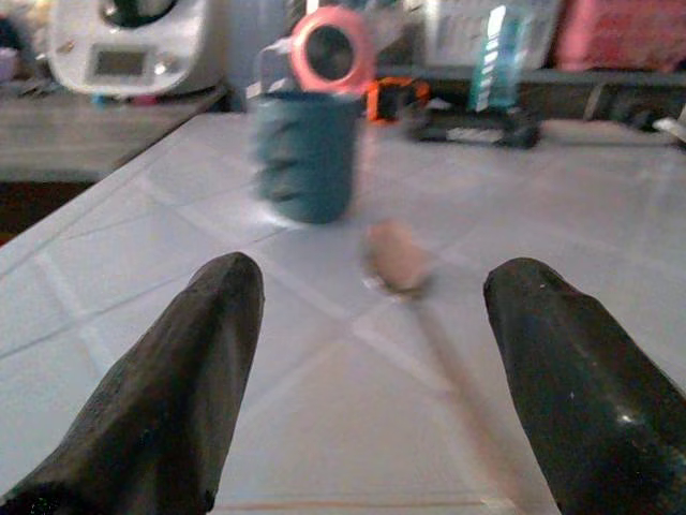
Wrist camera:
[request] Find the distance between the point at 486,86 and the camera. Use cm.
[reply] 69.7 cm
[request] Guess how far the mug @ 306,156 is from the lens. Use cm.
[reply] 29.4 cm
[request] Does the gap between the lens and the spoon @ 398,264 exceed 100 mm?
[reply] Yep
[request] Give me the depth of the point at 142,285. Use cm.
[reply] 25.3 cm
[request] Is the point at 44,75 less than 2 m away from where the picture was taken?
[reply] Yep
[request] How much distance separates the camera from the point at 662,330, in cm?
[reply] 23.4 cm
